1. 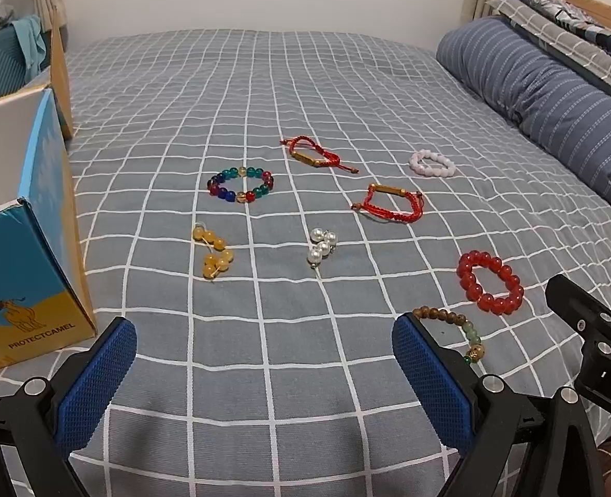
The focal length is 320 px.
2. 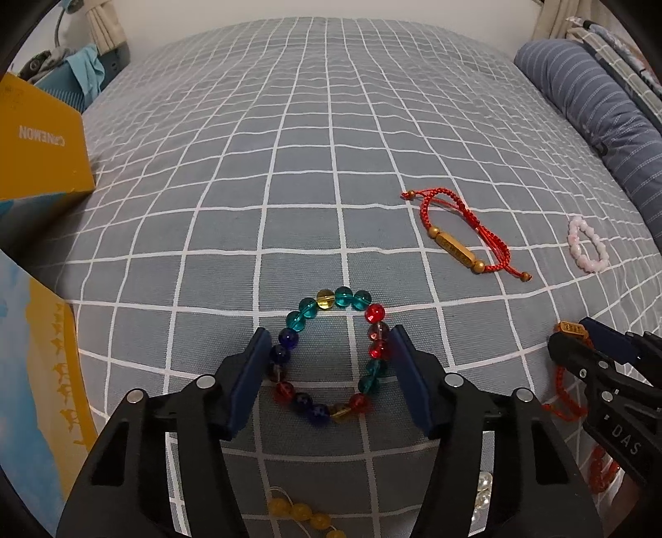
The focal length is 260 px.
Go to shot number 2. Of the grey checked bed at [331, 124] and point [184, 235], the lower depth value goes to point [184, 235].
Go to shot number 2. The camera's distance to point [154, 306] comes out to 123 mm.
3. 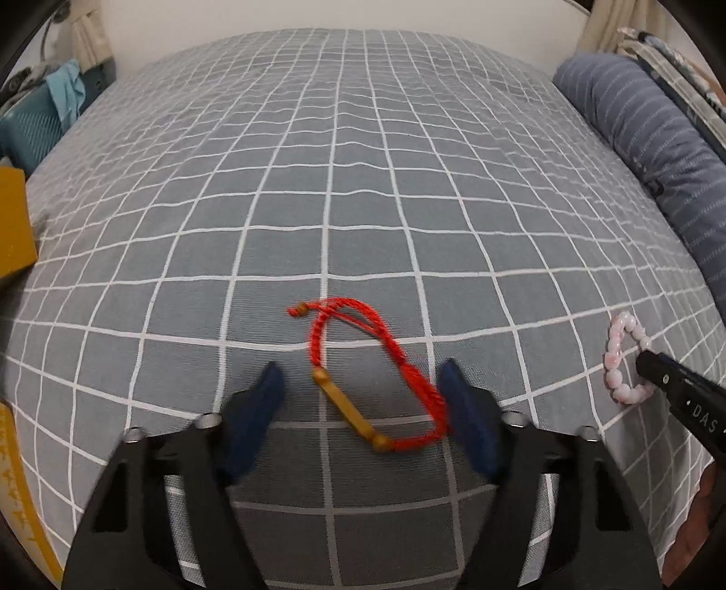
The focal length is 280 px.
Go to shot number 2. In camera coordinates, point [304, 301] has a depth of 128 mm.
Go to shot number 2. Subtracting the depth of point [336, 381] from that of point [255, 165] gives 77 mm.
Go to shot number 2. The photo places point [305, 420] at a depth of 100 mm.
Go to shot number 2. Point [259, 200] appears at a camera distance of 166 mm.
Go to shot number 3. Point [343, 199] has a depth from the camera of 177 mm.
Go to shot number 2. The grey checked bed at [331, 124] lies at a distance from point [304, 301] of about 190 mm.
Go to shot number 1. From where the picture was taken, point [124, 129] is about 409 mm away.
